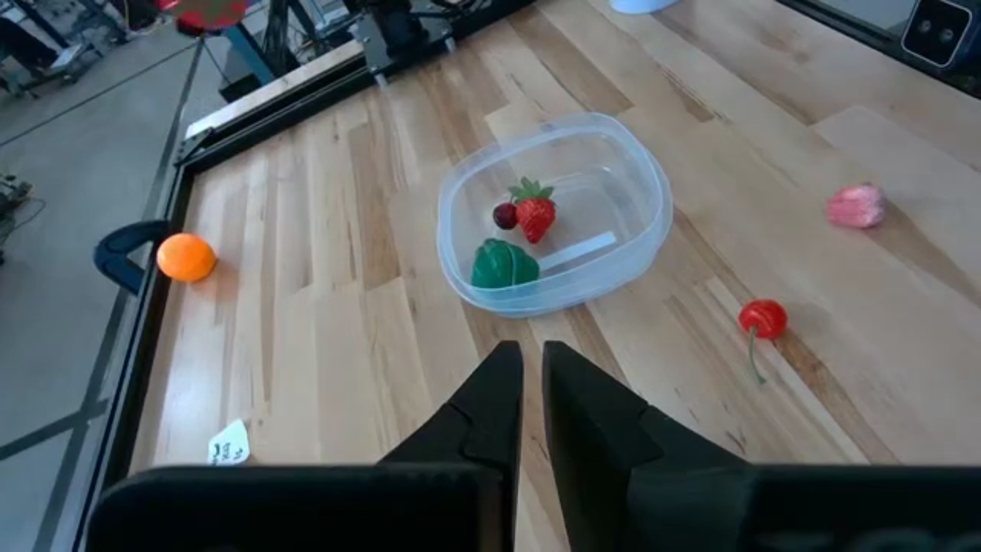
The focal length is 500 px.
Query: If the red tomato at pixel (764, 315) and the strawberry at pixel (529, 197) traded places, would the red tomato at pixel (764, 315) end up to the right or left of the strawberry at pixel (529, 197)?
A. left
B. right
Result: A
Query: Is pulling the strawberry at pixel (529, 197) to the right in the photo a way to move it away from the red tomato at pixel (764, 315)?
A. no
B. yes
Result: A
